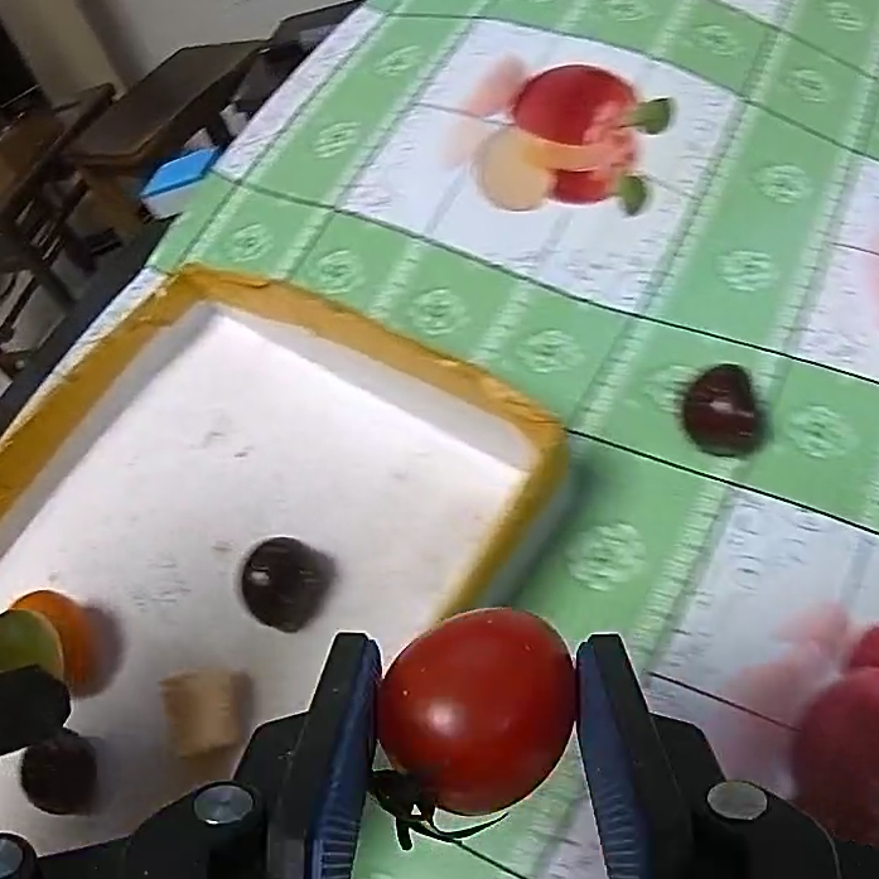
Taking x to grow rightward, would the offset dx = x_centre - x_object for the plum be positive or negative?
negative

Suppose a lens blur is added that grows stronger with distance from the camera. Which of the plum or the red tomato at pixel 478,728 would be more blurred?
the plum

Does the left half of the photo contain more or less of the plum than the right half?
less

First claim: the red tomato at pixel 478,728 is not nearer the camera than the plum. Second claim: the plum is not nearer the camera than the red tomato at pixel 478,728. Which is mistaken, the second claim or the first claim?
the first claim

